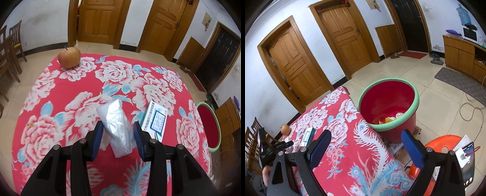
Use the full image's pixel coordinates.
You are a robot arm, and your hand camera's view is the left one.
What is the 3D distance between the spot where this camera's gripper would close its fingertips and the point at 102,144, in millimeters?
54

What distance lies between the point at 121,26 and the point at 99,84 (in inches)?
61.56

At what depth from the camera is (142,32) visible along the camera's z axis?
51.90 inches

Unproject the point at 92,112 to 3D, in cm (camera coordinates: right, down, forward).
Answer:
(-5.4, 2.6, 17.7)

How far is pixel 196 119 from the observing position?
227mm

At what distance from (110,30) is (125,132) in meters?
1.900

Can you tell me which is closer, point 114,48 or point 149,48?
point 114,48

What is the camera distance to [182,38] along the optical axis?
134.2cm

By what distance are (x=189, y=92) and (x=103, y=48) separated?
1.771 meters

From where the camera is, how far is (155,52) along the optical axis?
1934 millimetres

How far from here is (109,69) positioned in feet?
0.887

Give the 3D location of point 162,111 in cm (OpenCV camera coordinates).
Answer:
(9.7, 2.6, 19.0)

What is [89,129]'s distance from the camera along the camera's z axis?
15.6 centimetres

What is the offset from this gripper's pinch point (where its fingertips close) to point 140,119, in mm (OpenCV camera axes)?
(45, 7, 59)

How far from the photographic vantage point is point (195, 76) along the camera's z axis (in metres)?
1.977

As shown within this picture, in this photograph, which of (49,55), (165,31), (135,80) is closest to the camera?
(135,80)

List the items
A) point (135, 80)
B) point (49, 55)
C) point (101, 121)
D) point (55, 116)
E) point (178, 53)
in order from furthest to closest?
1. point (178, 53)
2. point (49, 55)
3. point (135, 80)
4. point (55, 116)
5. point (101, 121)

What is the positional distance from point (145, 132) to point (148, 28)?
1.836m

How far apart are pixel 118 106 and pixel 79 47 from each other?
5.936ft

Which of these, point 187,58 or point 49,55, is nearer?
point 49,55

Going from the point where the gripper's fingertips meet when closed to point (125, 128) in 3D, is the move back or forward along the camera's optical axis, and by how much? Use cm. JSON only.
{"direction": "back", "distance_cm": 2.4}

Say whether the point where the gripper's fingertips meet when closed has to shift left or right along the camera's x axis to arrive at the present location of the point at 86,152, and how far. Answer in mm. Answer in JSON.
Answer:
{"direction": "left", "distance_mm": 27}

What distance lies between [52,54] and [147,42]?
193.3 centimetres

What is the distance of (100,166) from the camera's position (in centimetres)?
12.2

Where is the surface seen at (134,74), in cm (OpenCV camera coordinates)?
(4.8, -8.0, 28.1)

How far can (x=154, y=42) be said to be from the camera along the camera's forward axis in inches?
67.75

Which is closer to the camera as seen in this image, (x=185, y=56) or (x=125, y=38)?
(x=125, y=38)
